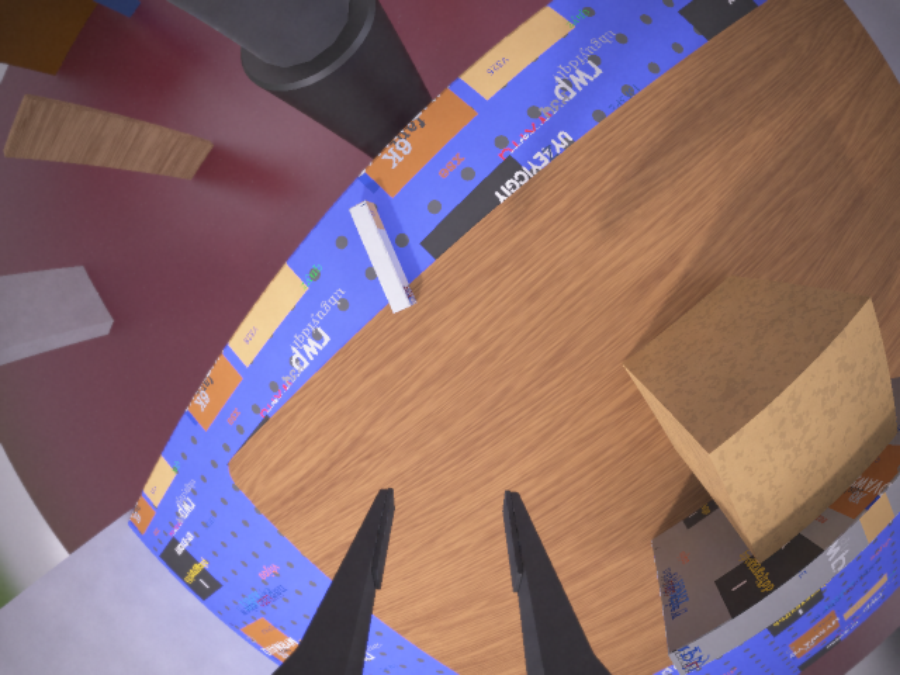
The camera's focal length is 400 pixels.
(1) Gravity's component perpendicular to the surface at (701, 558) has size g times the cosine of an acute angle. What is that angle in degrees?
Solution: 62
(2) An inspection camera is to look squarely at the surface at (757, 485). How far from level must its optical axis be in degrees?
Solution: 90
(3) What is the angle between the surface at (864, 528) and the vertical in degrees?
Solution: 62
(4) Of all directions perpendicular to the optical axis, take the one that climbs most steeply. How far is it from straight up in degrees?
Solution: 76
